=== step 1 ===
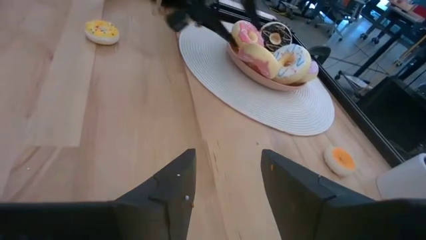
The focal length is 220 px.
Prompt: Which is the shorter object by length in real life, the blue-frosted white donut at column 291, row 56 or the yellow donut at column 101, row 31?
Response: yellow donut

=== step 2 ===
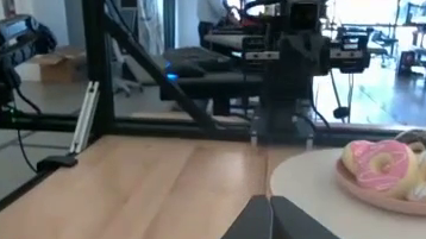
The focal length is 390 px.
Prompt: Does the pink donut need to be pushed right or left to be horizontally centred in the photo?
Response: left

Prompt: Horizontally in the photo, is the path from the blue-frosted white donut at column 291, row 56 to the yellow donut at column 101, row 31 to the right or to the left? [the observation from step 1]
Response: left

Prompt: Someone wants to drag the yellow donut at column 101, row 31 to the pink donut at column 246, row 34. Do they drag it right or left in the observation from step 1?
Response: right

